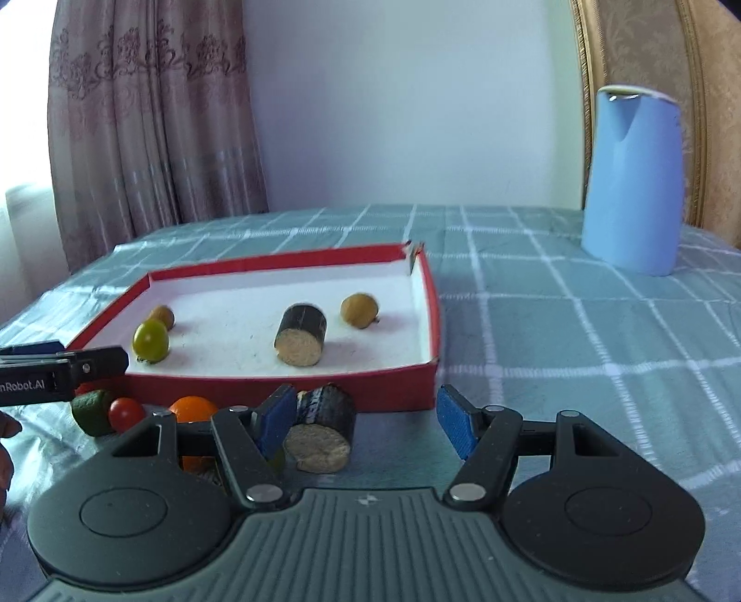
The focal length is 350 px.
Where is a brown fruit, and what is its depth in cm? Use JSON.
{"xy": [359, 310], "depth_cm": 26.5}
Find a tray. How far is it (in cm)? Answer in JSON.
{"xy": [230, 306], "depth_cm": 33.0}
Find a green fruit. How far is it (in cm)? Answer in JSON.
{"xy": [150, 343], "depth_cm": 24.2}
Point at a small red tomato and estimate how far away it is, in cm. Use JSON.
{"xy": [127, 412], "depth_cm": 17.9}
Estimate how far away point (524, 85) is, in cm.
79.2
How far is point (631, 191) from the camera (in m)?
0.306
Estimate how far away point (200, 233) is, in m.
0.646
